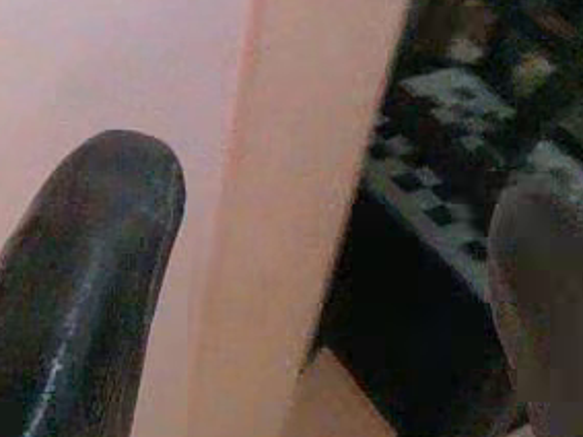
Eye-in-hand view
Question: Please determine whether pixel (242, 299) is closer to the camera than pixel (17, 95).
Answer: No.

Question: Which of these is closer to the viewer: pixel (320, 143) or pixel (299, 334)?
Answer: Pixel (320, 143).

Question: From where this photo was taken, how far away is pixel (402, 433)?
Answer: 101.7 centimetres.

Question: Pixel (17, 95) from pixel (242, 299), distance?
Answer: 27.2 centimetres.

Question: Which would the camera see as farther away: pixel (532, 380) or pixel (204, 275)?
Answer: Pixel (204, 275).

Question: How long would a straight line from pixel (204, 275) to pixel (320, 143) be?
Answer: 12.8 centimetres.

